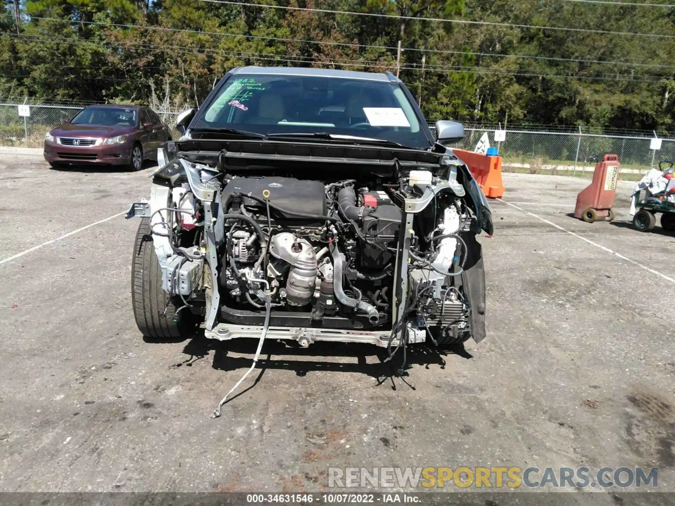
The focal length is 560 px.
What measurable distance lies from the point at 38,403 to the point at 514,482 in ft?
8.92

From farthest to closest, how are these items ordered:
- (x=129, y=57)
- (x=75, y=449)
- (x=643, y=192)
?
(x=129, y=57) > (x=643, y=192) > (x=75, y=449)

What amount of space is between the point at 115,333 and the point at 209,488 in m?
2.10

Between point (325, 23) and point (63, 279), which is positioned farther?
point (325, 23)

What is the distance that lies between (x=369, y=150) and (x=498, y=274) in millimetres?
3275

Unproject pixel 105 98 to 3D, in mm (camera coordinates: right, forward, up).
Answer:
(-15559, 37750, 10330)

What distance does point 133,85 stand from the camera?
37375mm

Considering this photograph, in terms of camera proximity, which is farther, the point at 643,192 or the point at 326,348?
the point at 643,192

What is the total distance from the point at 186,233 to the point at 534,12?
43.1m

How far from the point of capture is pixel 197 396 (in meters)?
3.47

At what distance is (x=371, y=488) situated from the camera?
2.73 metres

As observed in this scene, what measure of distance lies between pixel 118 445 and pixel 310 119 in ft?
9.58

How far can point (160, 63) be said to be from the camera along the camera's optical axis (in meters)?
36.3

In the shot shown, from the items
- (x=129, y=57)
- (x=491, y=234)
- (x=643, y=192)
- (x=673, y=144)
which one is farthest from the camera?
(x=129, y=57)

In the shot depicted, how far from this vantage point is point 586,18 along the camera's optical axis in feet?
129

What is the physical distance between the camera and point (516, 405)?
358 cm

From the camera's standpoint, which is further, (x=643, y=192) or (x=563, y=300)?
(x=643, y=192)

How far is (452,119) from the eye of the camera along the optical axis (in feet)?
118

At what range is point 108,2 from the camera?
1455 inches

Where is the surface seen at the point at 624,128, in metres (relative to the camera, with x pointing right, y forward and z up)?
(20.25, 39.75, 8.82)

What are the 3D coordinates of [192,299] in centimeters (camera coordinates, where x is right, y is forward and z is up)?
(-93, 360, -30)

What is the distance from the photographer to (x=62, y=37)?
120ft

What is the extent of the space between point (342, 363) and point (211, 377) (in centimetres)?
91
